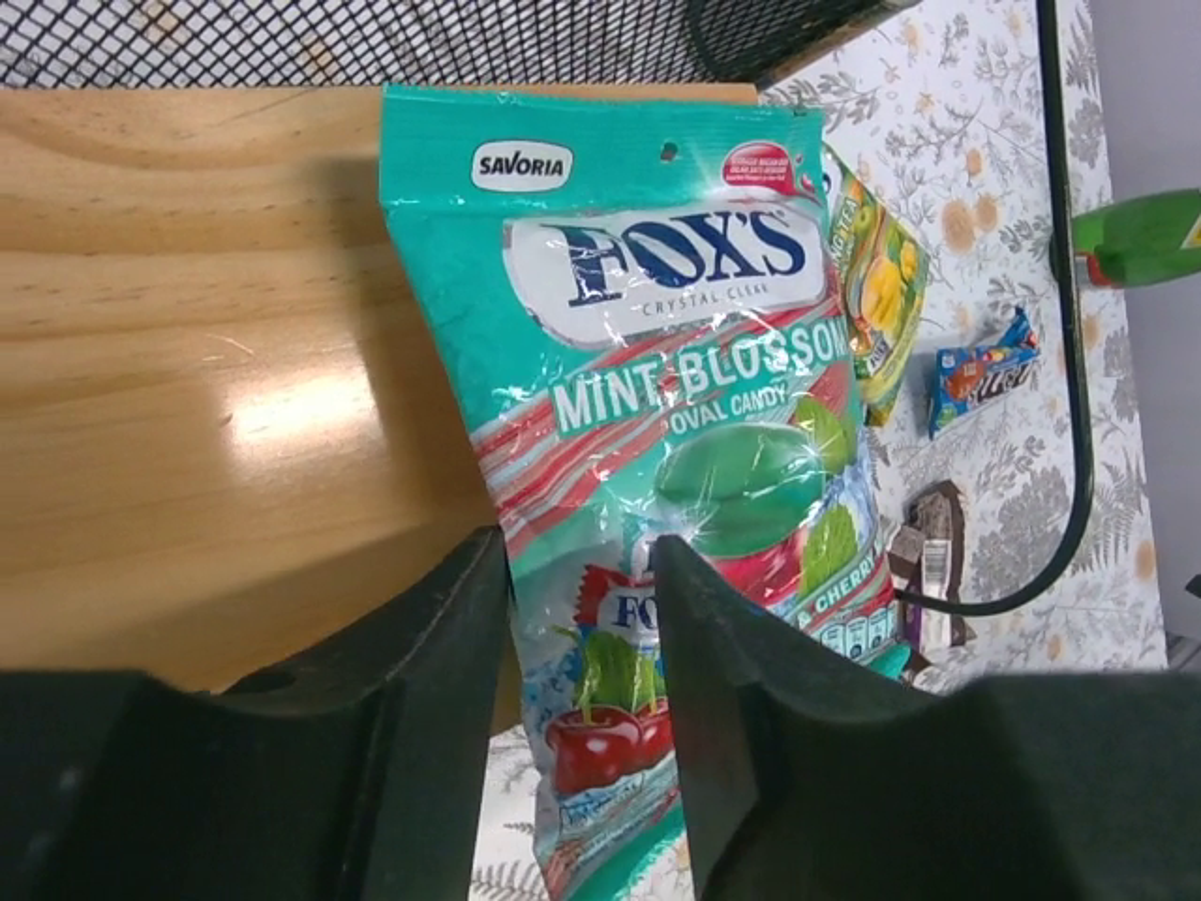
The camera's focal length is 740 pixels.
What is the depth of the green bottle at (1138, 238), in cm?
55.7
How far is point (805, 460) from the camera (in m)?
0.173
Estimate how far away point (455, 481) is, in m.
0.167
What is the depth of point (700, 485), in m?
0.160
